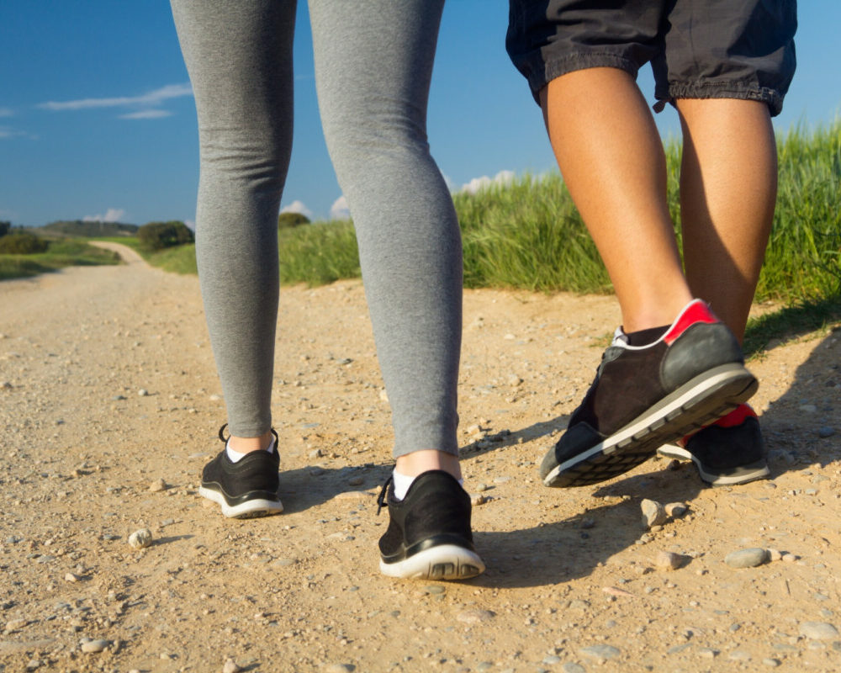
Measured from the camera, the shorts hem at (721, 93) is 1.40 meters away.
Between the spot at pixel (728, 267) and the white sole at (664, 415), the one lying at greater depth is the spot at pixel (728, 267).
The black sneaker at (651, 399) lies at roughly 1.25 meters from the camera.
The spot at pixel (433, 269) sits 1.15 meters from the camera.
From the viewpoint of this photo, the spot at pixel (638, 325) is 1.32 meters away.
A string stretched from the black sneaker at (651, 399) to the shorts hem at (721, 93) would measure 0.42 meters.
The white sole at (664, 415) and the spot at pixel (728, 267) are 0.32 meters apart.
